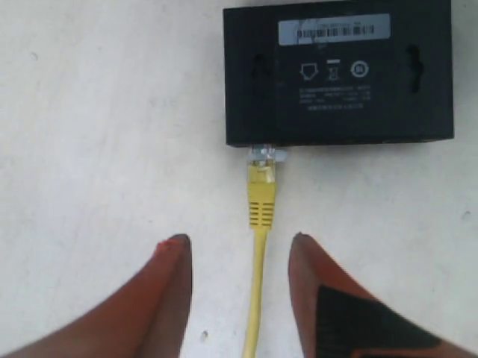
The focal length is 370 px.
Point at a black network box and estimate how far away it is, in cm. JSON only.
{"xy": [336, 72], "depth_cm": 13.4}
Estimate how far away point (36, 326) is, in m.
0.174
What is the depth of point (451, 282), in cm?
15.2
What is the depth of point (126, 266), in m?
0.169
